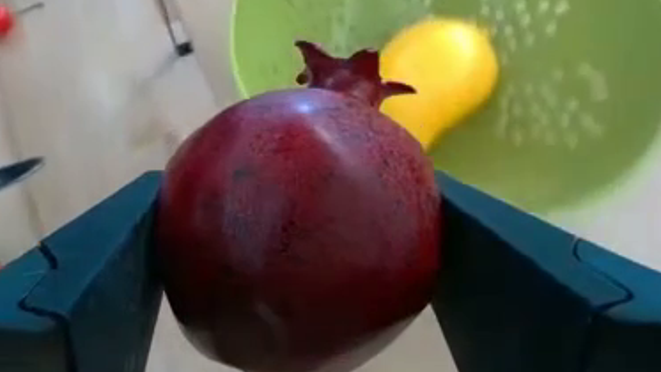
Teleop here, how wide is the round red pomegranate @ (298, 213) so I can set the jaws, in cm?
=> The round red pomegranate @ (298, 213): about 4.6 cm.
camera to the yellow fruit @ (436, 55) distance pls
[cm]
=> 23.7 cm from the camera.
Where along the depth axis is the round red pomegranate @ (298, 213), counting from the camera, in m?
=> Roughly 0.078 m from the viewpoint.
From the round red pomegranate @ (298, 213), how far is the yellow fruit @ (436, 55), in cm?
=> roughly 17.8 cm
